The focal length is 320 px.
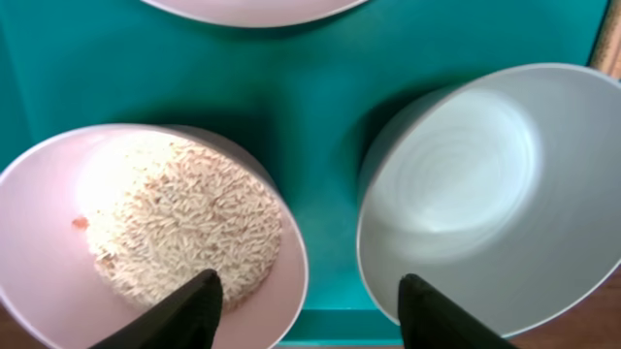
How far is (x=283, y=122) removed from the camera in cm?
14.9

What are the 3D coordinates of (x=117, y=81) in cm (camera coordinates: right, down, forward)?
(-8.6, -4.2, 13.8)

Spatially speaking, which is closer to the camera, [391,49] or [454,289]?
[391,49]

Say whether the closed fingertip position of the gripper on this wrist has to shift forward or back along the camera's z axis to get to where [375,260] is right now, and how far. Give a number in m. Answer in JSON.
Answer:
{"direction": "forward", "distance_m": 0.058}

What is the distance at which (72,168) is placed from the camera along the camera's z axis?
0.135 metres

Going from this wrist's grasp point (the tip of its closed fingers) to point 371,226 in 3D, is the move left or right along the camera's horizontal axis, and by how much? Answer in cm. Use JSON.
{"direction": "right", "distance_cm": 3.1}

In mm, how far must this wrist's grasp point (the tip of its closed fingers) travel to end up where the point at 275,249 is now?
67

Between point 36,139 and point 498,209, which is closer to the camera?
point 36,139

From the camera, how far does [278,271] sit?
0.156 m

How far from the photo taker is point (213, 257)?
158 millimetres

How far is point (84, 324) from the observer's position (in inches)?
5.23

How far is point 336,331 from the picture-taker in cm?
18.9

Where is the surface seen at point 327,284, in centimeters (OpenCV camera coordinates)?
(0.9, 6.4, 18.7)

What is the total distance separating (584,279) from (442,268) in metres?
0.060

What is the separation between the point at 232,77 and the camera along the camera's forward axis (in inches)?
5.52

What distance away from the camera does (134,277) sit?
0.151m

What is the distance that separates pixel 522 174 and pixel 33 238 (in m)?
0.227

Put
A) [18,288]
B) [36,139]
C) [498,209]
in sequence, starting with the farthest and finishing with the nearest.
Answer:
[498,209] > [36,139] > [18,288]

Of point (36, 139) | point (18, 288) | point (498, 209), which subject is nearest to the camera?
point (18, 288)

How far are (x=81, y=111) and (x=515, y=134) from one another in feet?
0.670

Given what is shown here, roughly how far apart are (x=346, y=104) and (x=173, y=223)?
0.102m

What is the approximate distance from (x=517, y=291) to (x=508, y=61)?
11.1cm

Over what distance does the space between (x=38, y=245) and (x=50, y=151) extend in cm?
4.3

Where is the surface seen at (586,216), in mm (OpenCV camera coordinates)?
(124, 18, 140)

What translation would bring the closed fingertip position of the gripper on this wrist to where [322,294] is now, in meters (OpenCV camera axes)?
(0.008, 0.037, 0.094)

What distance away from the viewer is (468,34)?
5.48 inches

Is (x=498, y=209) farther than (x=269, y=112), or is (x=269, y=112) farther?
(x=498, y=209)
